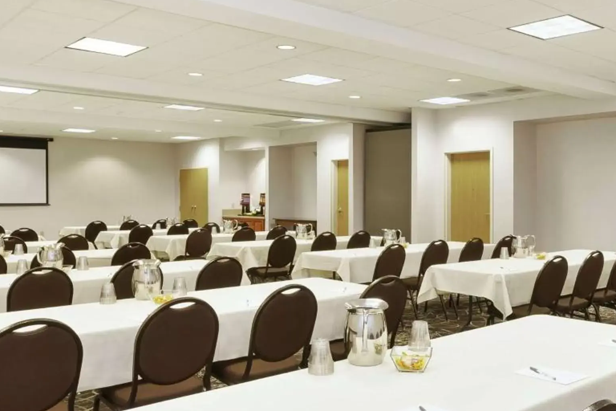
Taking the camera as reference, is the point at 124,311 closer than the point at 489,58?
Yes

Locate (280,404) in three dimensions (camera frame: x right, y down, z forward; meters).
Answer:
(-0.08, 0.63, 2.19)

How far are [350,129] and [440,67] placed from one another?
6.40 metres

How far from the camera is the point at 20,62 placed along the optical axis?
8669mm

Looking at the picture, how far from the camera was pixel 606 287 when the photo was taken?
6.58 meters

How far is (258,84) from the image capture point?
10.0 m

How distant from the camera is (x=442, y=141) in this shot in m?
12.3

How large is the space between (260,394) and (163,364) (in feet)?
3.95

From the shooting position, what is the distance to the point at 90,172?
1860 cm

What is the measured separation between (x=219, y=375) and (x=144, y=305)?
709 mm

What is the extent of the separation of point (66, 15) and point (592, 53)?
17.2 ft

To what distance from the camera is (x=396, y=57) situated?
7040mm

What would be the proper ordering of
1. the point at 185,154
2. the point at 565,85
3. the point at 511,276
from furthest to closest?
the point at 185,154, the point at 565,85, the point at 511,276

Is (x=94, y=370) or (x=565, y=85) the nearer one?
(x=94, y=370)

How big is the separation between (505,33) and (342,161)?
801cm

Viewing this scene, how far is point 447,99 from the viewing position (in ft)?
36.6

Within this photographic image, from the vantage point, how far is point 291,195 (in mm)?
16858

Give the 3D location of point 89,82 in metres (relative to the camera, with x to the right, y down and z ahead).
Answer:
(-2.82, -1.57, 9.56)

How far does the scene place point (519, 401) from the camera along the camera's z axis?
7.15 ft

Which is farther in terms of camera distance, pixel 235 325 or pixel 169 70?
pixel 169 70

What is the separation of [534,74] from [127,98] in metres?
5.85

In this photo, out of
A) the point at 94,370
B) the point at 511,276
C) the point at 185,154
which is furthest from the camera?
the point at 185,154

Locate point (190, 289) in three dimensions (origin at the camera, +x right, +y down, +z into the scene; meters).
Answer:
(-0.97, 0.71, 5.91)
